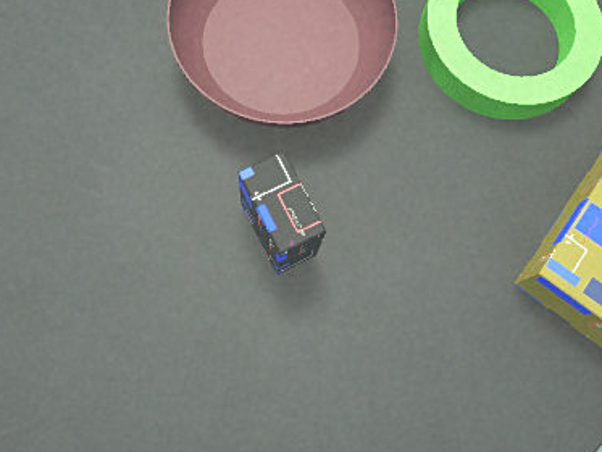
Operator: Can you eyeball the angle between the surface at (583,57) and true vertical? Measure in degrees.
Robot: 90
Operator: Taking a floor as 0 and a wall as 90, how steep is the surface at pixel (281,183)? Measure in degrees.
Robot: 0
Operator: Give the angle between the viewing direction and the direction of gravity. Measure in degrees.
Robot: 14
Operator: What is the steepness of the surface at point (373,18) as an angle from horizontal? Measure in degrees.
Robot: 51
